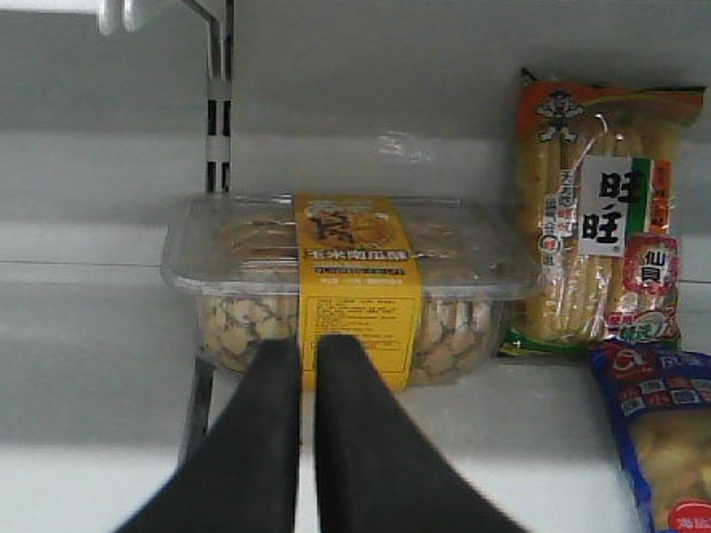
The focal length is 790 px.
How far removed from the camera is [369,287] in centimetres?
47.9

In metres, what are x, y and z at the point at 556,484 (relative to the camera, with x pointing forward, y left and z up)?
(0.466, -0.112, -0.121)

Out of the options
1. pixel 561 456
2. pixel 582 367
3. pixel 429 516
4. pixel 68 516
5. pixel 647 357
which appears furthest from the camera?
pixel 582 367

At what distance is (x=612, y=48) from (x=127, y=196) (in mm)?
389

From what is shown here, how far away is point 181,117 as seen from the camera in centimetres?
59.2

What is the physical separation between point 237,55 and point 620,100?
28.0cm

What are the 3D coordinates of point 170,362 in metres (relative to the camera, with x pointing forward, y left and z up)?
(0.553, 0.129, -0.067)

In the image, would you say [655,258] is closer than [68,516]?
No

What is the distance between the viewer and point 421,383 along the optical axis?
1.752ft

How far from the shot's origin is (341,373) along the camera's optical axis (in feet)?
0.340

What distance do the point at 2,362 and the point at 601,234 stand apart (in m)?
0.427

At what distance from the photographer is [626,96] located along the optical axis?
57.5cm

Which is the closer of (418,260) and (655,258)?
(418,260)

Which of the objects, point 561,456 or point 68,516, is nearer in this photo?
point 68,516

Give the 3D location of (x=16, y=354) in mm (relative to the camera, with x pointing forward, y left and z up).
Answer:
(546, 236, -62)

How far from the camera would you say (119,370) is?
21.22 inches

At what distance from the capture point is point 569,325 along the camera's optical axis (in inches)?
22.82

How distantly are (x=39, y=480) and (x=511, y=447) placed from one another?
27.2cm

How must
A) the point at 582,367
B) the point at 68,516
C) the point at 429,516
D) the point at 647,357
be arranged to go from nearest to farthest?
the point at 429,516
the point at 68,516
the point at 647,357
the point at 582,367

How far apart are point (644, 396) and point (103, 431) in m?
0.327

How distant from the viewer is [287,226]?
0.545m

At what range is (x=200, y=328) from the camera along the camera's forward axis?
517 mm

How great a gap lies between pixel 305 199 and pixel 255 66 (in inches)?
4.23
